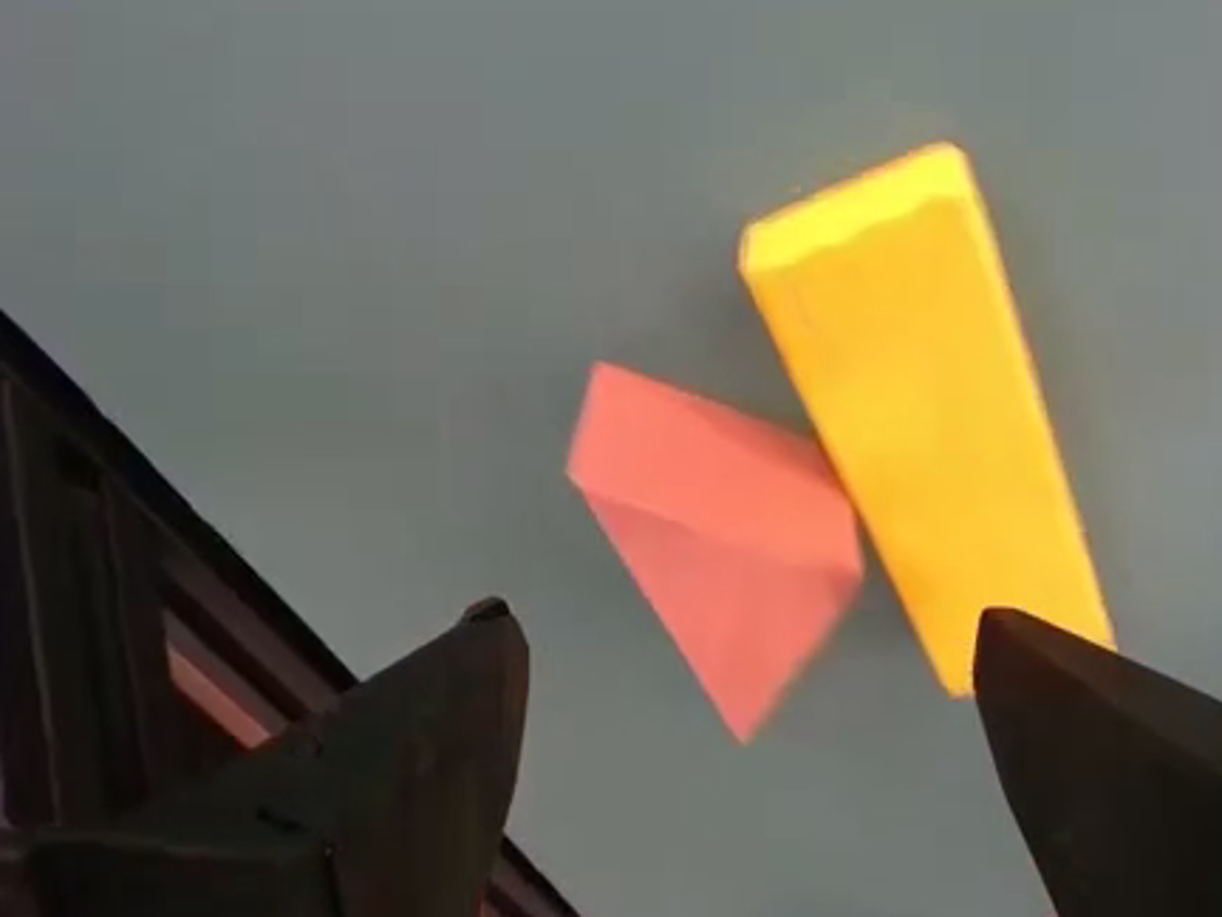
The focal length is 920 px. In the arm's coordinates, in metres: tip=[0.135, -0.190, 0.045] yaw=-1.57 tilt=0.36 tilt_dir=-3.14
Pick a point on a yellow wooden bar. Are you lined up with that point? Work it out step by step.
Yellow wooden bar: pixel (926, 414)
Going straight down, the gripper lands at: (746, 516)
Error right in the picture ≈ 0.025 m
Error up in the picture ≈ 0.010 m
Picture right, in the arm's axes = (cos(yaw), sin(yaw)) = (cos(-1.57), sin(-1.57)) = (0.001, -1.000)
Picture up, in the arm's axes = (-sin(yaw), cos(yaw)) = (1.000, 0.001)
Move = error right · picture right + error up · picture up = 0.025 · (0.001, -1.000) + 0.010 · (1.000, 0.001) = (0.010, -0.025) m
Target = tip + move = (0.135, -0.190) + (0.010, -0.025) = (0.145, -0.215) m
Distance to move = √(0.010² + (-0.025)²) = 0.027 m
Lined up (within 0.02 m)? 0.027 ≥ 0.02, so no
